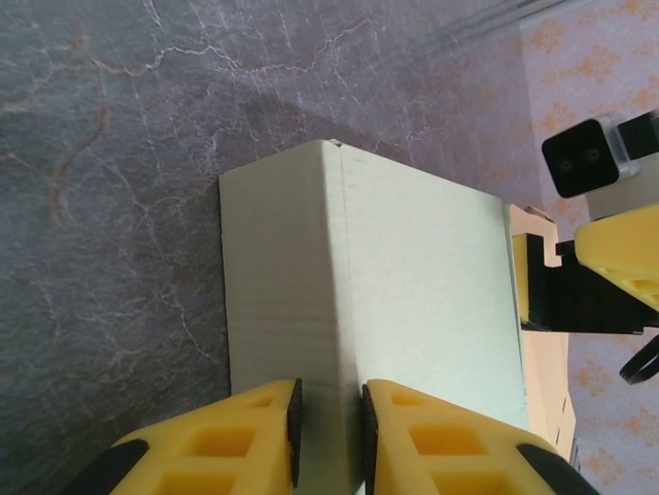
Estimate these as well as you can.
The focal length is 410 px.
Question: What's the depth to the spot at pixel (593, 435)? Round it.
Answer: 26 inches or so.

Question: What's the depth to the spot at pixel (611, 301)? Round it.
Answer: 9 inches or so.

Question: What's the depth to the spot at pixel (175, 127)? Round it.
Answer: 4 inches or so.

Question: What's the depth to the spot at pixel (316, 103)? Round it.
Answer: 6 inches or so.

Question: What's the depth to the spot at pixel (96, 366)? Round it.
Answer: 3 inches or so.

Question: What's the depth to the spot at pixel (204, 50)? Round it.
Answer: 5 inches or so.

